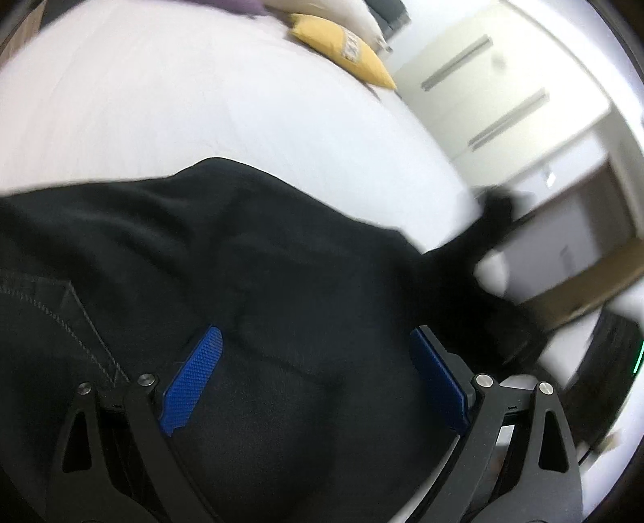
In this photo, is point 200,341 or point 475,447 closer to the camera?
point 475,447

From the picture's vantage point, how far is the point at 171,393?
2.36 inches

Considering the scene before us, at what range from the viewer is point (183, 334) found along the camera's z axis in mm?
114

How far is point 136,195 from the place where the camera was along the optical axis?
12.4 cm

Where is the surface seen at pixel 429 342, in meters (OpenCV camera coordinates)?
(0.045, 0.034, 0.094)

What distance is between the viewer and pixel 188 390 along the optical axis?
0.237 ft

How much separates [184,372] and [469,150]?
8.821 feet

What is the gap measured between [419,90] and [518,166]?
4.311 feet

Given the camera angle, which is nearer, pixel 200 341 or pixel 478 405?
pixel 478 405

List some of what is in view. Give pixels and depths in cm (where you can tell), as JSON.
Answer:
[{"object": "white bed", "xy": [168, 103]}, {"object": "yellow pillow", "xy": [343, 51], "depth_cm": 61.9}]

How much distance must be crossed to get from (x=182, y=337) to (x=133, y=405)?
6.7 cm

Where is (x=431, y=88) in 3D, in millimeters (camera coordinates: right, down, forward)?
(1182, -1856, 2037)

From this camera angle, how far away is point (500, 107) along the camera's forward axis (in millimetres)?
1669

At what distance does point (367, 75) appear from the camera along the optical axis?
70.3cm

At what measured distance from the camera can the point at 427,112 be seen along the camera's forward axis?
2146 mm

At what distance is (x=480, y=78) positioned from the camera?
5.523ft

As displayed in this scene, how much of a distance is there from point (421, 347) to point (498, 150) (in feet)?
8.683
